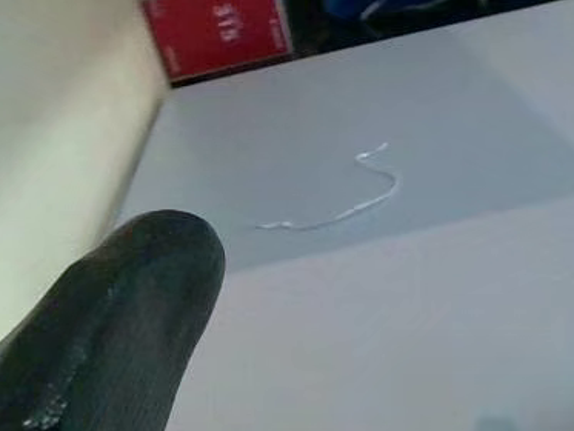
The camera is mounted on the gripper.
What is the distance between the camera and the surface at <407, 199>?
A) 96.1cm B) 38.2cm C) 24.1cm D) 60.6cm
B)
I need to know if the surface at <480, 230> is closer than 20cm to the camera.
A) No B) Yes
A)
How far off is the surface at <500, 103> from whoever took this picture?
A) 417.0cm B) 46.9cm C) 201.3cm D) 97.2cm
B)
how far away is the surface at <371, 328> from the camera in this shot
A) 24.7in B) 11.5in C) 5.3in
B)
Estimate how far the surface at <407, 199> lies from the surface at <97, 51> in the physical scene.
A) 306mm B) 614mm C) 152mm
A)
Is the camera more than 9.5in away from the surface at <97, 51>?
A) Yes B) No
A)
